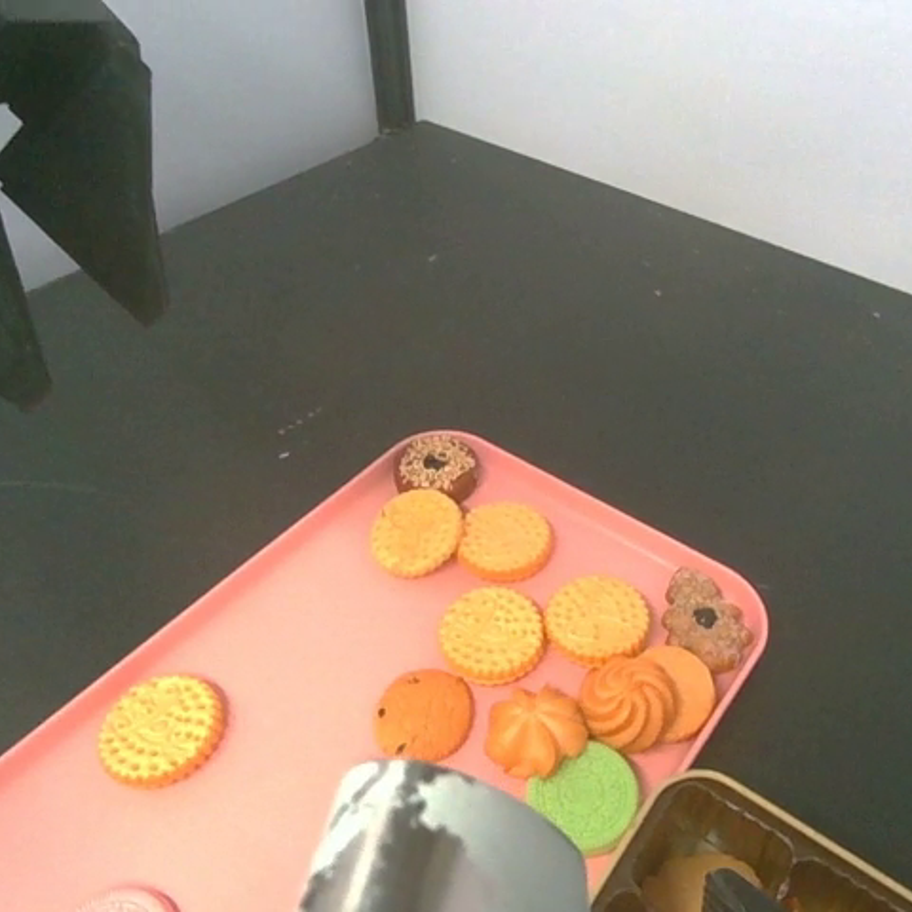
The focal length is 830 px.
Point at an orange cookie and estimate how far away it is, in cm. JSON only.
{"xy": [504, 550], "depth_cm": 40.2}
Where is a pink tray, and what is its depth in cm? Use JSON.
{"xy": [308, 627], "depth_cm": 38.1}
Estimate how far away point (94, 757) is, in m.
0.334
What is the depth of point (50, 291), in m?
0.593
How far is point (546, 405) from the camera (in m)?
0.503
